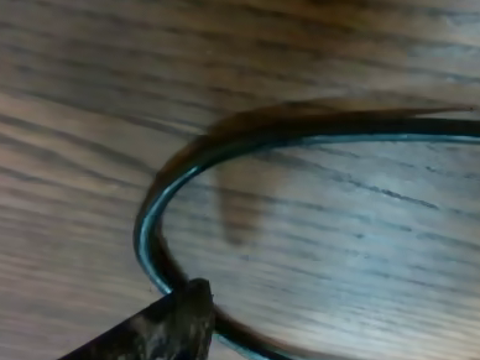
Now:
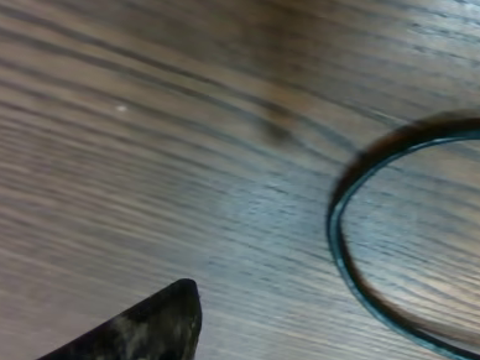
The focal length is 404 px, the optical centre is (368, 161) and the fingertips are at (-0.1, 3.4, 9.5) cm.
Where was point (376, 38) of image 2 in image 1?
[115, 23]
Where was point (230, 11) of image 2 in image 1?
out of view
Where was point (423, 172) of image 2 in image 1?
[242, 189]
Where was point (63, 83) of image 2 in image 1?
out of view
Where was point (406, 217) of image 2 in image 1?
[239, 243]
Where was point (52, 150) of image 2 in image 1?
out of view
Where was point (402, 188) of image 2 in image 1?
[222, 210]
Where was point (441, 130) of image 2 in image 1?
[242, 136]
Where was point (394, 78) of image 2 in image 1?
[157, 74]
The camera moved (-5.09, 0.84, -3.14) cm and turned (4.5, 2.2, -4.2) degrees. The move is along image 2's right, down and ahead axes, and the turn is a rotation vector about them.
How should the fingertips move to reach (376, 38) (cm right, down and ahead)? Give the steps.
Match in image 1: (115, 23)
Lens distortion: small
With the camera's turn undone = (115, 23) rotated by (-4.5, -2.2, 4.2) degrees = (109, 36)
Shift in x = 109 − 376 = -267 px
Pixels from centre = 109 − 368 = -259 px
Depth = (focal length × move right − pixels from centre × move ahead) ÷ shift = (404 × (-5.09) − (-259) × (-3.14)) ÷ (-267) = (-2056.36 − 813.26) ÷ (-267) = -2869.62 ÷ (-267) = 10.7 cm
Right of the camera = (x − centre x) × depth ÷ focal length = (376 − 368) × 10.7 ÷ 404 = 0.2 cm
Down from the camera = (y − centre y) × depth ÷ focal length = (38 − 161) × 10.7 ÷ 404 = -3.3 cm
Offset = (right, down, depth) − fingertips = (0.2, -3.3, 10.7) − (-0.1, 3.4, 9.5) = (0.3, -6.7, 1.2) cm
Is that point where the fingertips would close? no
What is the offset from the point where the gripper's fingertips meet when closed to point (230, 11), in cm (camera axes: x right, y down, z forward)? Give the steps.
Match in image 1: out of view, so can't triangulate
Depth by eye ≈ 10.3 cm
Right of the camera = (x − centre x) × depth ÷ focal length = (230 − 368) × 10.3 ÷ 404 = -3.5 cm
Down from the camera = (y − centre y) × depth ÷ focal length = (11 − 161) × 10.3 ÷ 404 = -3.8 cm
Offset = (right, down, depth) − fingertips = (-3.5, -3.8, 10.3) − (-0.1, 3.4, 9.5) = (-3.4, -7.2, 0.8) cm
Is that point where the fingertips would close? no
